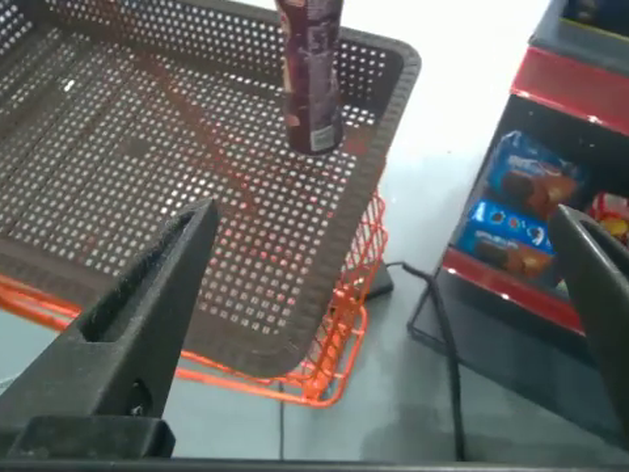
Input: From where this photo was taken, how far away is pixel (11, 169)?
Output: 49.8cm
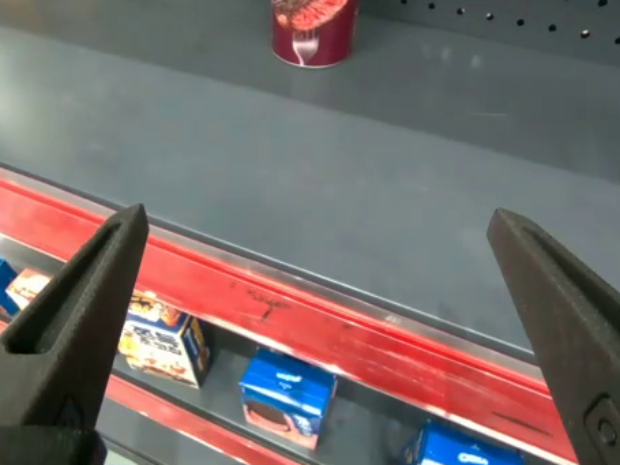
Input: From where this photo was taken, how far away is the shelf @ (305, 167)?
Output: 29.6cm
